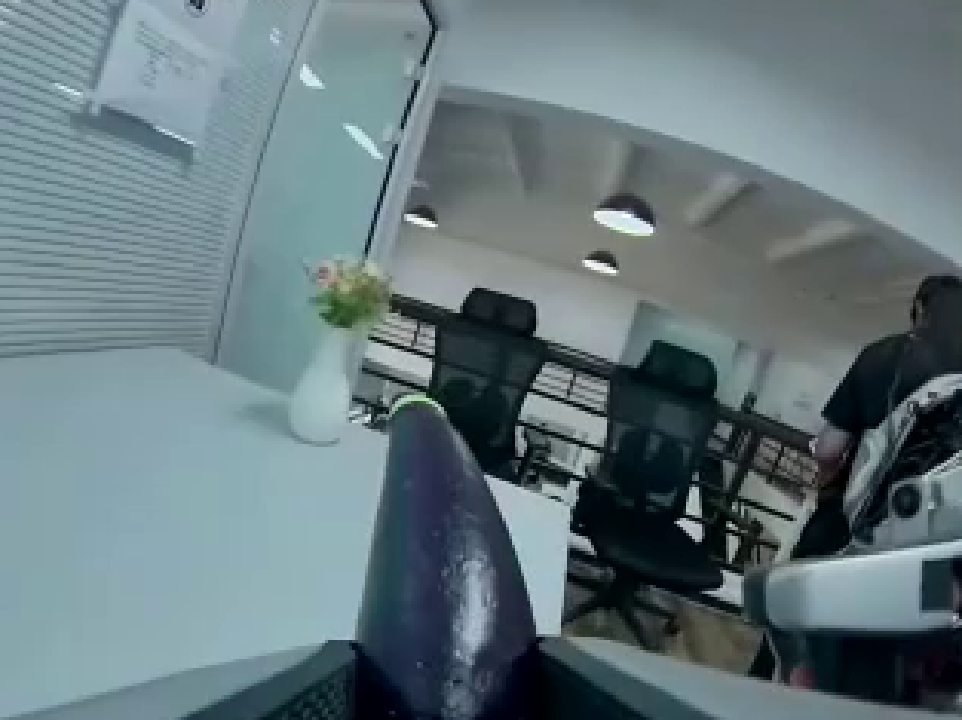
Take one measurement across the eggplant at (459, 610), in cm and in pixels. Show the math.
Actual size ≈ 4.1 cm
Endpoints: (364, 607), (532, 613)
Size in the image = √((532 - 364)² + (613 - 607)²) = 168 px
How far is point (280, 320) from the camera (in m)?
1.69
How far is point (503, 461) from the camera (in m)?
2.23
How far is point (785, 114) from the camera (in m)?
1.86
